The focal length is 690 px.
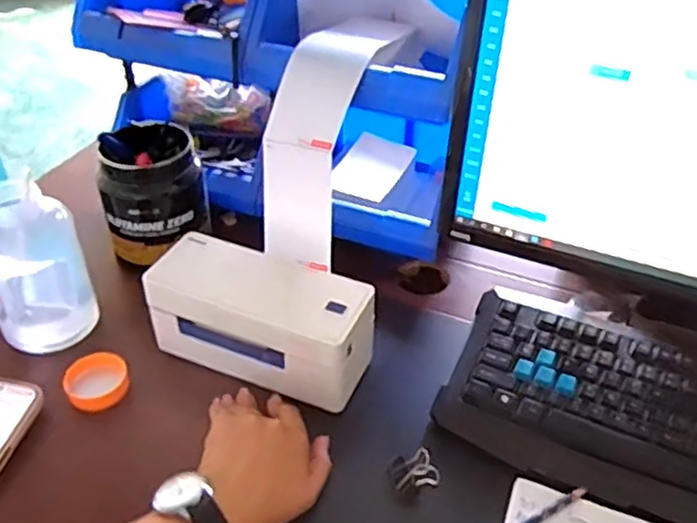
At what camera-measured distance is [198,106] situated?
3.024 feet

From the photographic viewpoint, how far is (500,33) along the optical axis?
1.879ft

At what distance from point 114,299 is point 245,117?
0.31 metres

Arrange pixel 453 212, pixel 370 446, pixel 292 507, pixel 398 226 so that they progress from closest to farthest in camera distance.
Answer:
pixel 292 507 → pixel 370 446 → pixel 453 212 → pixel 398 226

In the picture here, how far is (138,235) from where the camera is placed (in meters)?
0.74

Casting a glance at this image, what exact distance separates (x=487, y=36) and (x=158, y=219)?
15.27 inches

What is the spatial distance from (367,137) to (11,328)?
0.48 meters

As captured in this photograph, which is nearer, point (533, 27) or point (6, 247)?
point (533, 27)

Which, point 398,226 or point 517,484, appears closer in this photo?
point 517,484

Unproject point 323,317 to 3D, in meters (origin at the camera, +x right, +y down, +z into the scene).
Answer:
(-0.021, 0.048, 0.593)

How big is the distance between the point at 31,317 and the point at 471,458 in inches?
17.29

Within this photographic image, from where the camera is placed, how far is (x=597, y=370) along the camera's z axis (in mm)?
618

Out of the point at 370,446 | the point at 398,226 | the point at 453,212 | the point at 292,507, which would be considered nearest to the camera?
the point at 292,507

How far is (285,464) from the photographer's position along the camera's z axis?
53.2 cm

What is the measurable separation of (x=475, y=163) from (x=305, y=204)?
173 millimetres

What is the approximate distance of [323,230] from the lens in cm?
68.7

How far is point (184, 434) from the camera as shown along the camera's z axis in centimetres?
71.2

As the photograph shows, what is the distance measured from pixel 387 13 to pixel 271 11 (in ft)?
0.60

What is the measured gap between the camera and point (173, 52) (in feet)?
2.50

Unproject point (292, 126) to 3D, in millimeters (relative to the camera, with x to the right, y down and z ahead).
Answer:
(-58, -138, 698)

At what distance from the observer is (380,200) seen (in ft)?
2.62

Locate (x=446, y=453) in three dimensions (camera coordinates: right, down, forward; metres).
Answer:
(0.085, 0.165, 0.590)

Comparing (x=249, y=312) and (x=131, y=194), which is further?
(x=131, y=194)
